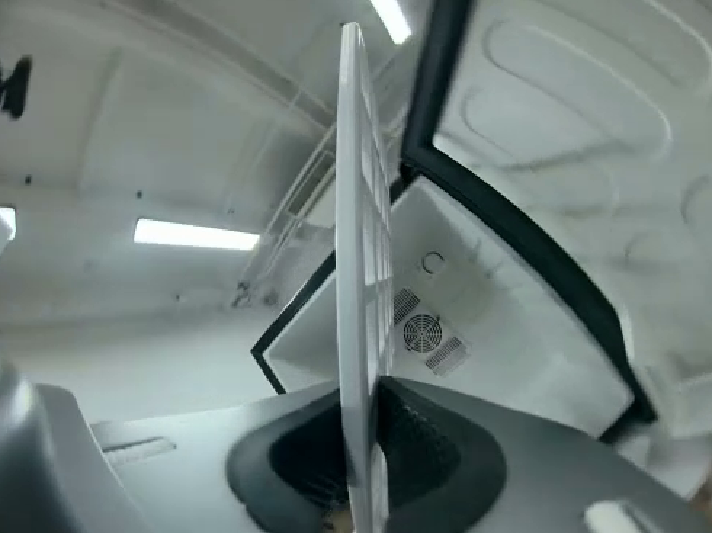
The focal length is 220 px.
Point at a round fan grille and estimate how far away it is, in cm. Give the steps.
Location: (423, 334)
Edges: (403, 333), (441, 333)
Apparent size = 441 − 403 = 38 px
Physical size ≈ 8.0 cm
Depth = focal length × physical size / apparent size = 220 × 8.0 / 38 = 46.3 cm
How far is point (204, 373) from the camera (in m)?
1.970
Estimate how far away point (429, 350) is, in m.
0.444
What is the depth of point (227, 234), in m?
1.806
